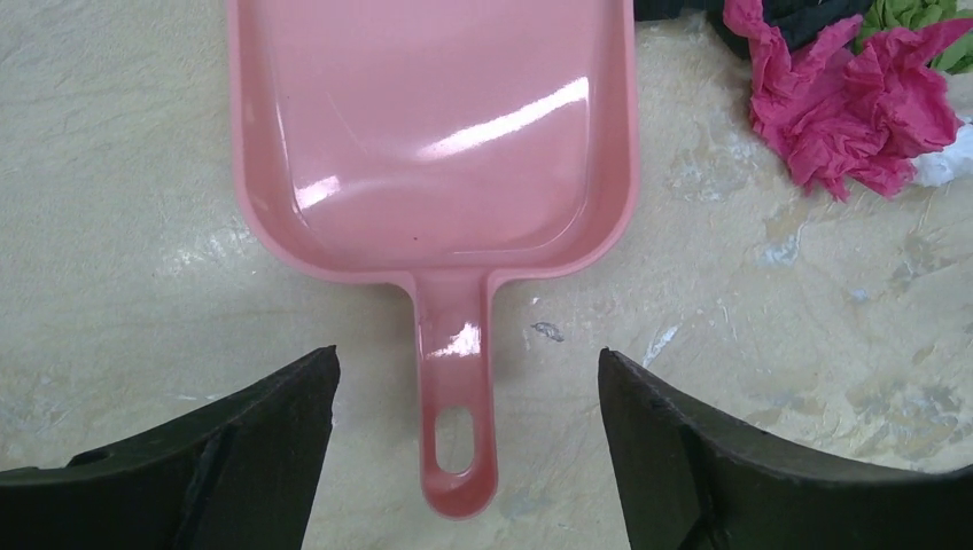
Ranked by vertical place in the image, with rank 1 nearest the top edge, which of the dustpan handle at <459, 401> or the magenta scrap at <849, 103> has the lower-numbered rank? the magenta scrap
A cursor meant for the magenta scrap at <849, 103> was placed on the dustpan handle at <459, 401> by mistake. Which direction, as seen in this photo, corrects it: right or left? right
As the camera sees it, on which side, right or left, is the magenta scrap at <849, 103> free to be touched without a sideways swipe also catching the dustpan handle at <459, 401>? right
